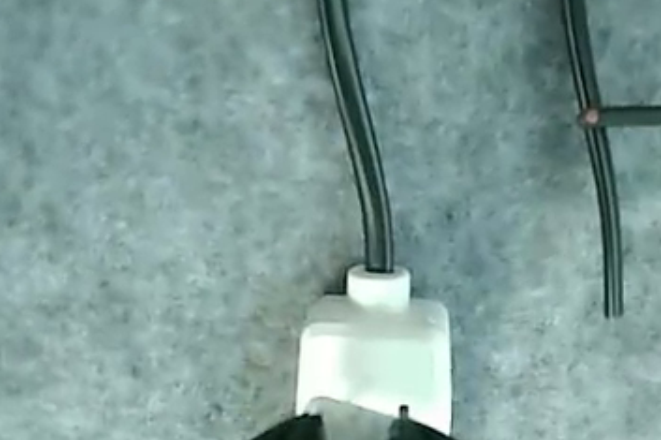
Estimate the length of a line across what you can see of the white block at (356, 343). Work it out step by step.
Physical size ≈ 2.8 cm
Opposite edges: (300, 338), (450, 354)
Size in the image = √((450 - 300)² + (354 - 338)²) = 151 px
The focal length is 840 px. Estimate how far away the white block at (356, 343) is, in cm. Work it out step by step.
Depth = focal length · physical size / size in the image = 840 · 2.8 / 151 = 15.6 cm
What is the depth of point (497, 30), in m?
0.153
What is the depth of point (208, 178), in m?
0.155
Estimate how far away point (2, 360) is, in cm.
16.2
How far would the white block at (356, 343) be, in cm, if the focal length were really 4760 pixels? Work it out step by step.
Depth = focal length · physical size / size in the image = 4760 · 2.8 / 151 = 88.3 cm
